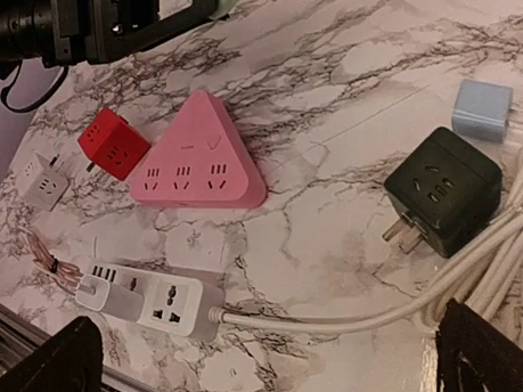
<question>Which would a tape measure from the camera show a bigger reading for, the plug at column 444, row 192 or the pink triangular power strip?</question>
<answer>the pink triangular power strip</answer>
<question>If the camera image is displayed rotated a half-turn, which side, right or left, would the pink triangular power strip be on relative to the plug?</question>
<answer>right</answer>
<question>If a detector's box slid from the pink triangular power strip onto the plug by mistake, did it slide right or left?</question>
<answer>right</answer>
